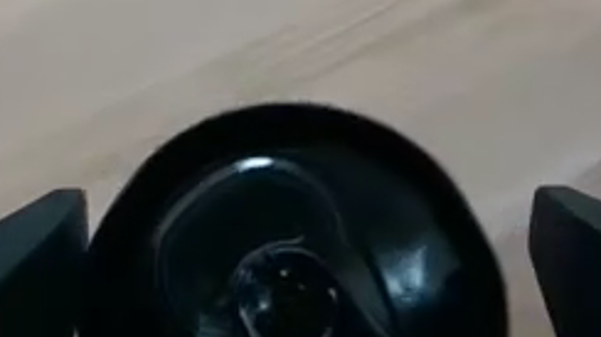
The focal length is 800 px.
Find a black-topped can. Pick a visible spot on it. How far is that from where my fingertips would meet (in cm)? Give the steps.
Where the fingertips would meet: at (318, 226), depth ~ 11.0 cm
Black-topped can: at (294, 308), depth ~ 8.9 cm
Forward = object depth - fingertip depth = 8.9 - 11.0 = -2.1 cm
Right of the fingertips ~ -0.5 cm
Down from the fingertips ~ 0.6 cm
Total distance = sqrt(forward**2 + right**2 + down**2) = sqrt((-2.1)**2 + (-0.5)**2 + 0.6**2) = 2.2 cm
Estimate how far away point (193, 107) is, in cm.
27.1
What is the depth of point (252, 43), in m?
0.277
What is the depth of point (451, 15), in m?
0.278
